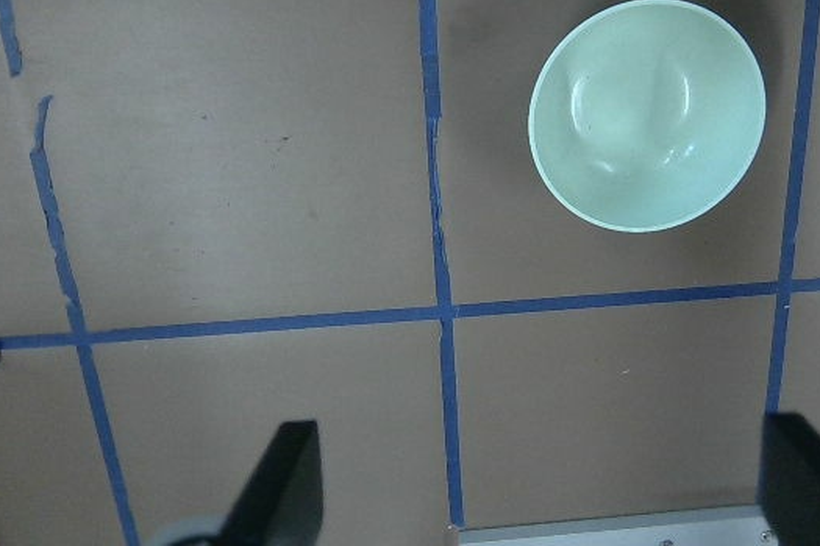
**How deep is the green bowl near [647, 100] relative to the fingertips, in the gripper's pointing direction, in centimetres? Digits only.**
30.8

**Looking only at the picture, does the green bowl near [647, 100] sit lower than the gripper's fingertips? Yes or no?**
no

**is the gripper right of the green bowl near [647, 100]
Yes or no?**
no

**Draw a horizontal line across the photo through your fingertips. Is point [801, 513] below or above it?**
below

